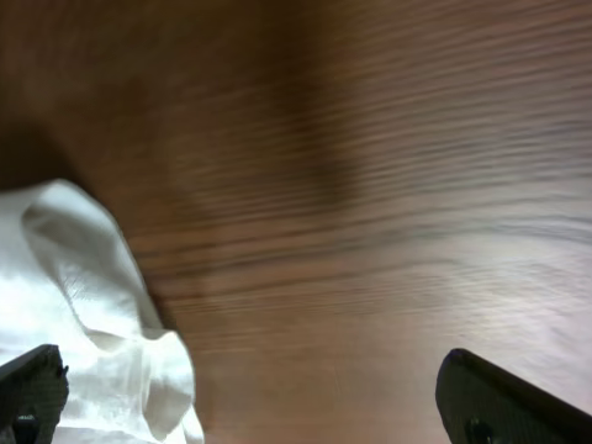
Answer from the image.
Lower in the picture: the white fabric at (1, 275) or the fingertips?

the fingertips

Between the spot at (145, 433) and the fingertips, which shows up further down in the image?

the spot at (145, 433)

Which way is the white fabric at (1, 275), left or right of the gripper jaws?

left

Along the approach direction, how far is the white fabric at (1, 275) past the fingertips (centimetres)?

around 4.8 cm

